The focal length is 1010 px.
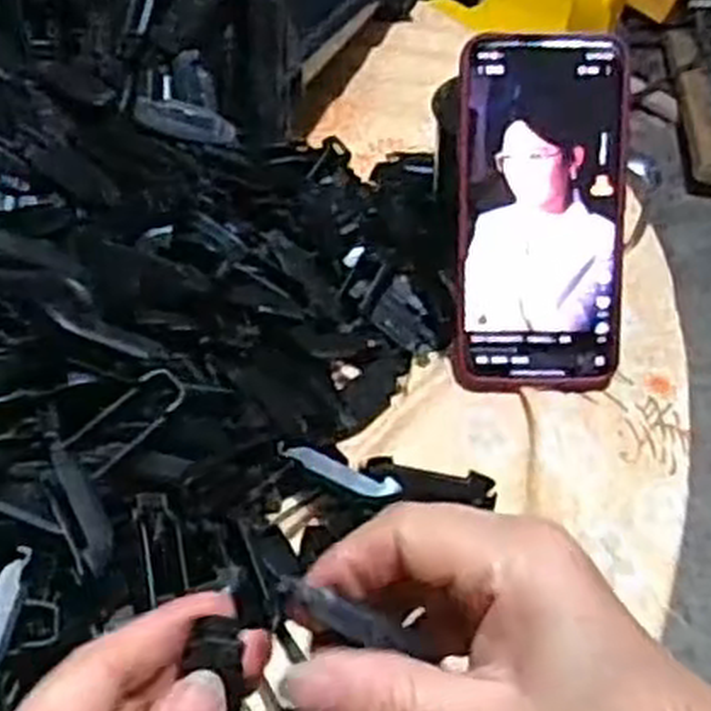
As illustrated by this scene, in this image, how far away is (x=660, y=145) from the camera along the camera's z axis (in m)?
2.289

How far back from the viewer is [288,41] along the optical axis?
54.4 cm

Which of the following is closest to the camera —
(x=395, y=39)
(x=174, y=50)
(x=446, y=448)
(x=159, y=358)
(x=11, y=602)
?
(x=11, y=602)

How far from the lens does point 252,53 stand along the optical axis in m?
0.521

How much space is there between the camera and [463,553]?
261 mm

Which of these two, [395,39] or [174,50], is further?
[395,39]

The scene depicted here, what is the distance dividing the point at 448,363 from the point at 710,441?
1260mm

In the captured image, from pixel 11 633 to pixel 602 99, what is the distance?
1.094ft

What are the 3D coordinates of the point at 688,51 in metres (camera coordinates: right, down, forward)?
(0.847, -0.773, 2.538)

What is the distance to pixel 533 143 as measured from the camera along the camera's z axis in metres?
0.462

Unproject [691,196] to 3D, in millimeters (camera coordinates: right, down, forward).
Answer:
(752, -356, 2236)

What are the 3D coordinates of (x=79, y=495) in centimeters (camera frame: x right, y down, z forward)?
(-9.6, 4.9, 35.3)

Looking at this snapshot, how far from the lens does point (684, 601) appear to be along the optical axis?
1405mm

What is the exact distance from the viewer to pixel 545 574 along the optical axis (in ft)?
0.833

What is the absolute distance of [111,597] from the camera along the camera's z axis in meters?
0.354

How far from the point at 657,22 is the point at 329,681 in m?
2.587

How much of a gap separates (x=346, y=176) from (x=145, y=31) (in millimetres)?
140

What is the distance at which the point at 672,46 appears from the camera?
2.518 m

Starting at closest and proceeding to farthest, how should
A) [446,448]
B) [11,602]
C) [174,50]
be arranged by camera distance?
[11,602]
[446,448]
[174,50]

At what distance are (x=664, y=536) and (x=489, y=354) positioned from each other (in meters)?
0.116

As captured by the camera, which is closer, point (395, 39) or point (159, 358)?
point (159, 358)

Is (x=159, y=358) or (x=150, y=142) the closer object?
(x=159, y=358)

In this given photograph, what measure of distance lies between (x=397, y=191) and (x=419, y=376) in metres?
0.157
